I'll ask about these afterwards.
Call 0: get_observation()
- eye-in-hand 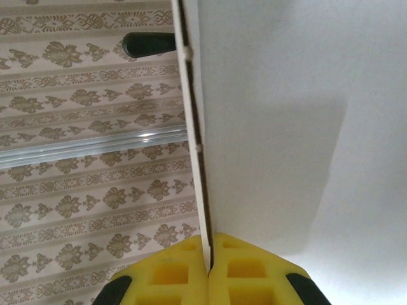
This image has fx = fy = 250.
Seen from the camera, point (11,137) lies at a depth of 691 millimeters.
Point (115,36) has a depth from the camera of 480 millimeters.
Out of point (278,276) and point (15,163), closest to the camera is point (278,276).
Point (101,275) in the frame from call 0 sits 672 millimeters from the camera.
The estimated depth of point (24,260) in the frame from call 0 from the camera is 667 millimeters.
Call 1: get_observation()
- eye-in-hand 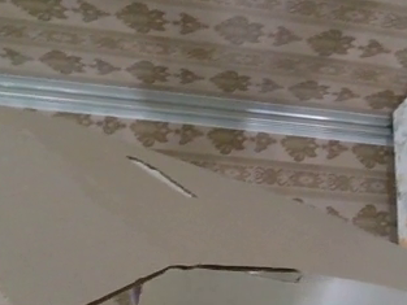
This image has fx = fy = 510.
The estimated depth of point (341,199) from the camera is 897 millimeters.
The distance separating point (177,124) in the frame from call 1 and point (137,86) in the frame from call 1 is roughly 95 millimeters.
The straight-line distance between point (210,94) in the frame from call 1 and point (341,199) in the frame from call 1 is 302 millimeters.
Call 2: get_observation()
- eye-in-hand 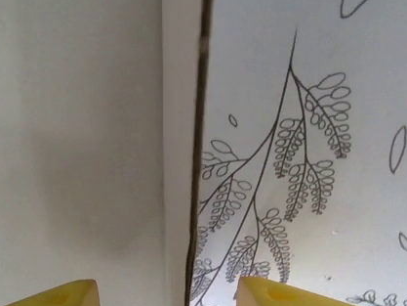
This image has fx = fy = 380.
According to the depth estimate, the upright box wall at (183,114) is 79 millimeters from the camera.
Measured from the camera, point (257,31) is 69 millimeters away.
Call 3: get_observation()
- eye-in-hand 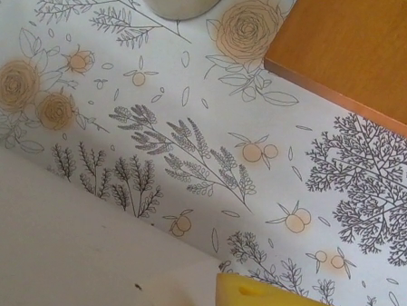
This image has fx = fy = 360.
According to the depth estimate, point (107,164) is 233 millimeters from the camera.
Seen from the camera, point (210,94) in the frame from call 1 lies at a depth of 918 millimeters.
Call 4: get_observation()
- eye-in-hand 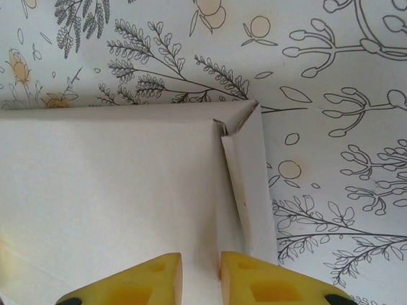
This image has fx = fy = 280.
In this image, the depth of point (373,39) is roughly 81 millimeters.
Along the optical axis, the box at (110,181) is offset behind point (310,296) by 48 millimeters.
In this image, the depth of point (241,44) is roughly 99 millimeters.
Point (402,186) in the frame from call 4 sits 96 millimeters from the camera.
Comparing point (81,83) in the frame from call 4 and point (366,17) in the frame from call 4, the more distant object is point (81,83) in the frame from call 4.
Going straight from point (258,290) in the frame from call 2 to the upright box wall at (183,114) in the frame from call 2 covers 41 millimeters.
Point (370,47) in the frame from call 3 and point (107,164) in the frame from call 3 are 170 millimeters apart.
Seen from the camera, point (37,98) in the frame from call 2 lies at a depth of 82 millimeters.
